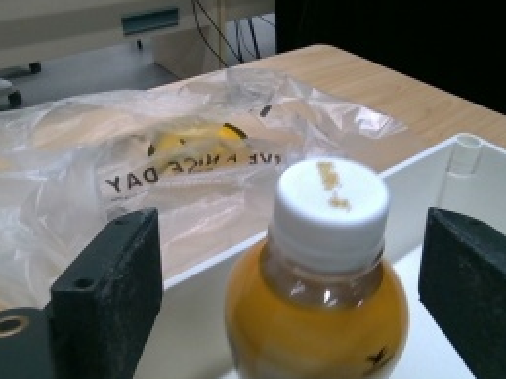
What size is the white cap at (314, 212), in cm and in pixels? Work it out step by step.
Real span ≈ 2.7 cm
Edges: (274, 207), (385, 223)
Apparent span = √((385 - 274)² + (223 - 207)²) = 112 px
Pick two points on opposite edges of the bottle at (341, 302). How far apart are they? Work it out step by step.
Real span ≈ 4.5 cm
Edges: (225, 302), (405, 302)
Apparent span = 405 - 225 = 180 px
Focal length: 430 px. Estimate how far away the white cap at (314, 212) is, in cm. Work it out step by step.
Depth = focal length · real span / apparent span = 430 · 2.7 / 112 = 10.4 cm
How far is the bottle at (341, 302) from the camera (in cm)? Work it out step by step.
Depth = focal length · real span / apparent span = 430 · 4.5 / 180 = 10.8 cm
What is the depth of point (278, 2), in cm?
147.8
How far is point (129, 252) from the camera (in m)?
0.083
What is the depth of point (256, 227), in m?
0.225
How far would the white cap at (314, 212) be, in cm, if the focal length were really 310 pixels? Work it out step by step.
Depth = focal length · real span / apparent span = 310 · 2.7 / 112 = 7.5 cm
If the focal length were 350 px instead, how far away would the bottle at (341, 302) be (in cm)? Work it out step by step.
Depth = focal length · real span / apparent span = 350 · 4.5 / 180 = 8.8 cm
